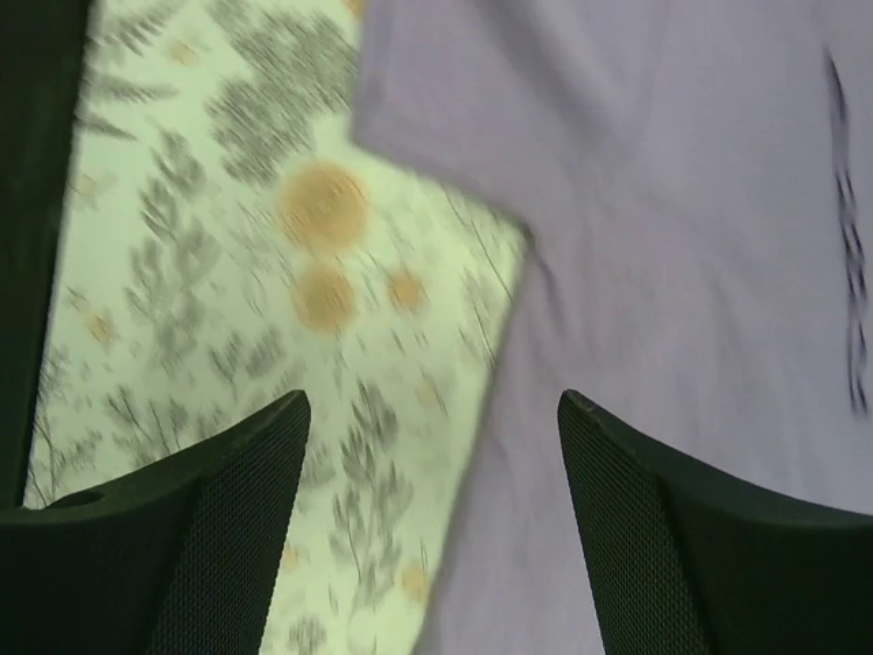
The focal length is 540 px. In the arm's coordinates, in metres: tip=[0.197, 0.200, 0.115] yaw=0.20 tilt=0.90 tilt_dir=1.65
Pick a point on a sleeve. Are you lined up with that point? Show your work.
Sleeve: pixel (505, 98)
Where the gripper would land if lowered vertically: (400, 379)
Offset right in the picture ≈ 0.048 m
Offset up in the picture ≈ 0.133 m
Picture right, in the arm's axes = (cos(yaw), sin(yaw)) = (cos(0.20), sin(0.20)) = (0.980, 0.199)
Picture up, in the arm's axes = (-sin(yaw), cos(yaw)) = (-0.199, 0.980)
Move = offset right × picture right + offset up × picture up = 0.048 × (0.980, 0.199) + 0.133 × (-0.199, 0.980) = (0.021, 0.140) m
Target = tip + move = (0.197, 0.200) + (0.021, 0.140) = (0.218, 0.340) m
Length of the move = √(0.021² + 0.140²) = 0.142 m
Lined up (within 0.02 m)? 0.142 ≥ 0.02, so no
